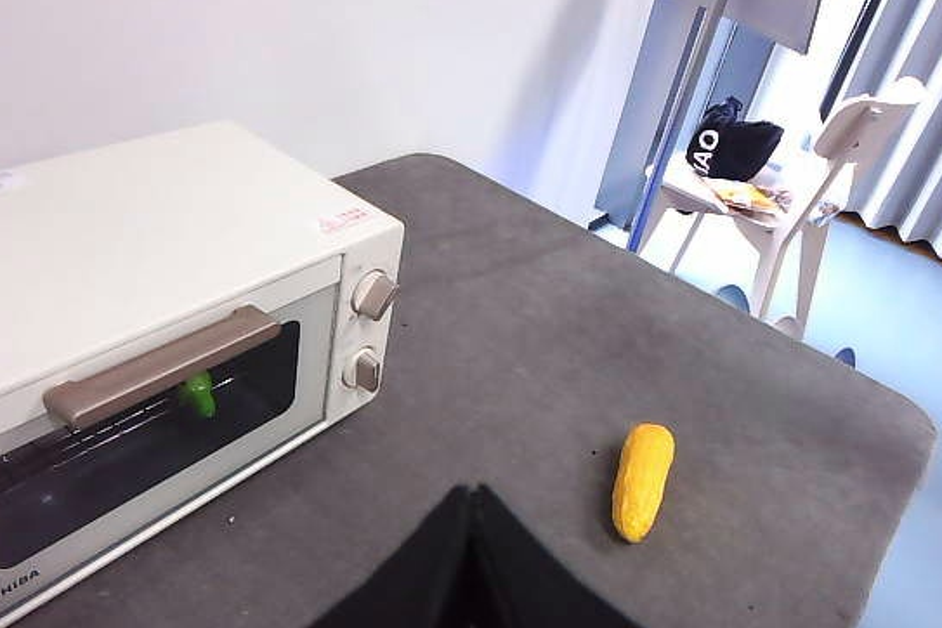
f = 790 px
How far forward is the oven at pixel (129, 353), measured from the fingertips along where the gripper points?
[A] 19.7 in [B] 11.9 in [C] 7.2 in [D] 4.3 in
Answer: B
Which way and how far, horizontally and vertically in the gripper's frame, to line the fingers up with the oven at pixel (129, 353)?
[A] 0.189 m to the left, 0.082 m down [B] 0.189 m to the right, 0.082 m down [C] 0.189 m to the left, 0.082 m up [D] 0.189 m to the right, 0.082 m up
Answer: A
